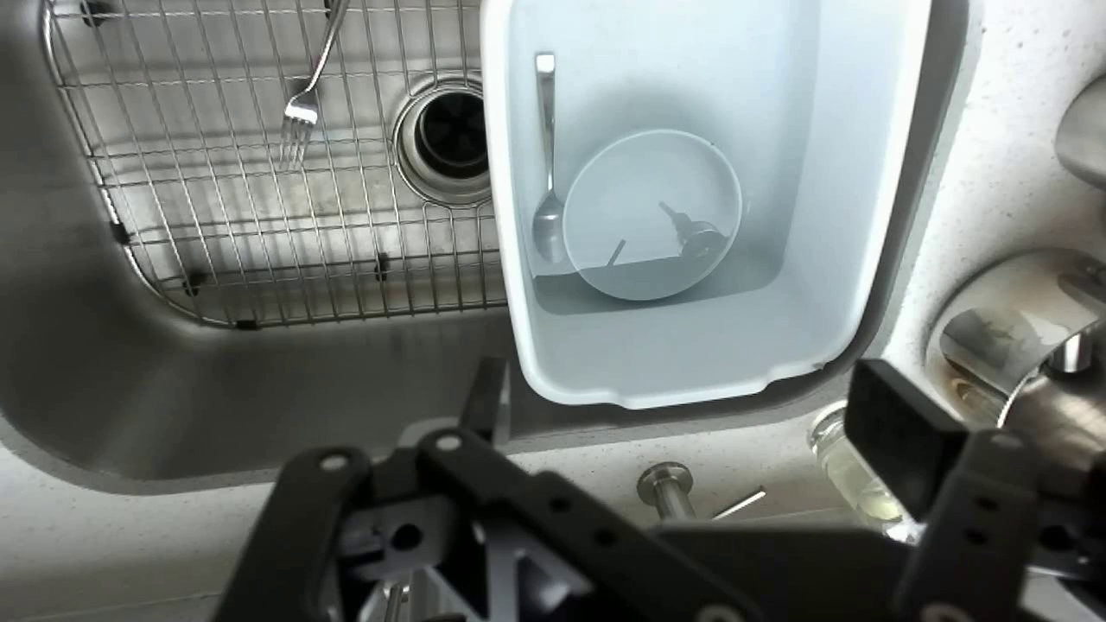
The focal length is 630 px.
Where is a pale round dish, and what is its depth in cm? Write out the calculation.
Pixel: (652, 217)
Edge pixels: (562, 215), (741, 215)
Span in the image = 741 - 562 = 179 px
True span ≈ 16.7 cm
Depth = focal length · true span / span in the image = 630 · 16.7 / 179 = 58.8 cm
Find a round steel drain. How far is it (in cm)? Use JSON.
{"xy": [451, 133], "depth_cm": 63.1}
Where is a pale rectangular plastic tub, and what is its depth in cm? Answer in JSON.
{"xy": [674, 345], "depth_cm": 55.1}
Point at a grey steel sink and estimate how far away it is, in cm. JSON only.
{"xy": [276, 390], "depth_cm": 61.1}
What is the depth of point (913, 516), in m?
0.132
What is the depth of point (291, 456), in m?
0.544
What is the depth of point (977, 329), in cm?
58.2
